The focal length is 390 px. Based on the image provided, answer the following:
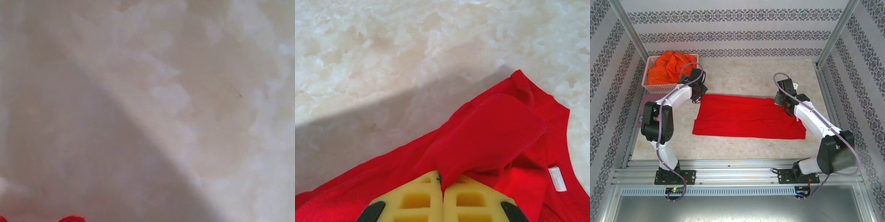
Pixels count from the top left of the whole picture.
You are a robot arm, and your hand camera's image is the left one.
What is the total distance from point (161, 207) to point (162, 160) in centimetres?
2.3

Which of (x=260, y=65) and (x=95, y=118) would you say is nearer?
(x=95, y=118)

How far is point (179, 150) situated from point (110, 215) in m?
0.046

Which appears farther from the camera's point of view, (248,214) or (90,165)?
(248,214)

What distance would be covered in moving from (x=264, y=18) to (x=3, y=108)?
14.4cm

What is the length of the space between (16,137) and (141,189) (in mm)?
65

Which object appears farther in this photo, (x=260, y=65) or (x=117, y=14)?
(x=260, y=65)

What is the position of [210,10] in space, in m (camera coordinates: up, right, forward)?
(0.049, 0.030, 0.205)

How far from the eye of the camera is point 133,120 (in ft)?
0.605

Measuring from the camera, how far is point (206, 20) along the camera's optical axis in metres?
0.203

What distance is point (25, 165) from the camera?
160 mm

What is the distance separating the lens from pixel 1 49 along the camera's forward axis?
156 mm

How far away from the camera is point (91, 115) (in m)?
0.175

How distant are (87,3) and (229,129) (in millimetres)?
96

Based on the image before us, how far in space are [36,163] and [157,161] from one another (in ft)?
0.194

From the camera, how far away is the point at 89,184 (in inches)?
6.84

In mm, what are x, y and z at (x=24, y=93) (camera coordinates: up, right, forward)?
(7, -52, 160)

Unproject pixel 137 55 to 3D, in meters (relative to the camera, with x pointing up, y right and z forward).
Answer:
(0.026, -0.005, 0.185)

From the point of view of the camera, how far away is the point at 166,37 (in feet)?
0.633

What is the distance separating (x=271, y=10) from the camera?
8.77 inches

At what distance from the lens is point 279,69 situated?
8.88 inches
